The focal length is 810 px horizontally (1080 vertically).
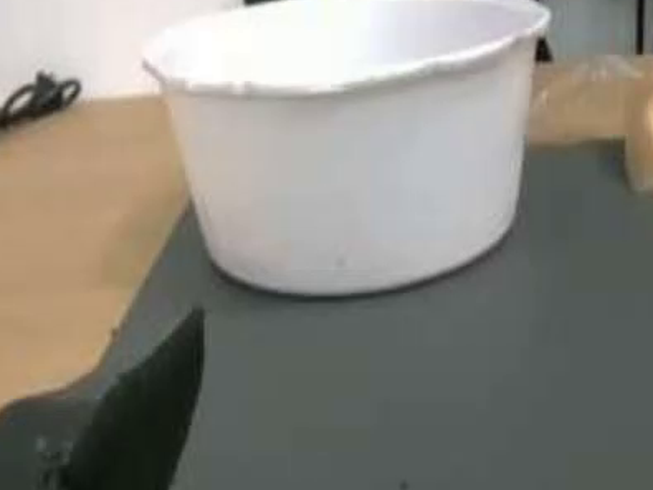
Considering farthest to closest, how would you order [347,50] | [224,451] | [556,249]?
[347,50] > [556,249] > [224,451]

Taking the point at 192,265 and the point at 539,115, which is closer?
the point at 192,265

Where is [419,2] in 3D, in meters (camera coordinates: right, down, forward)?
(0.066, -0.123, 0.560)

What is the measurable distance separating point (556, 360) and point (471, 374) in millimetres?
39

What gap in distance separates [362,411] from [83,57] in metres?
0.631

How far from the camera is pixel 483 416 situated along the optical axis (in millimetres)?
323

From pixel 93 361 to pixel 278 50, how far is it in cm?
23.1

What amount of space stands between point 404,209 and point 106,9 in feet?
1.802

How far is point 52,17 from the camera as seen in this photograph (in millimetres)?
878

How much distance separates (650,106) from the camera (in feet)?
1.627

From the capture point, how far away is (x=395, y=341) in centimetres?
38.3

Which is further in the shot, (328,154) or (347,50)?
(347,50)

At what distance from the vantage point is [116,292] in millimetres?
485

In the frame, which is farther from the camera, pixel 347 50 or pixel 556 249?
pixel 347 50

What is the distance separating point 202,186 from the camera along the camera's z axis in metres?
0.432

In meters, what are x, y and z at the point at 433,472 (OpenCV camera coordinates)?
(0.042, 0.065, 0.301)

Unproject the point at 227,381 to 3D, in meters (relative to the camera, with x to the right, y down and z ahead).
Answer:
(-0.043, 0.047, 0.376)

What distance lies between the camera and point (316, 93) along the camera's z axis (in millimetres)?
377

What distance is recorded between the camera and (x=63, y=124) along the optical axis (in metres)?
0.817

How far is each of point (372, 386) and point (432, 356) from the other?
0.106 ft

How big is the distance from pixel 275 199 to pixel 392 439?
0.126 meters

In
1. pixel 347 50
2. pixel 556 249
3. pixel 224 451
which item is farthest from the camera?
pixel 347 50

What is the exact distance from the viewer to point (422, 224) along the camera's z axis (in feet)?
1.368
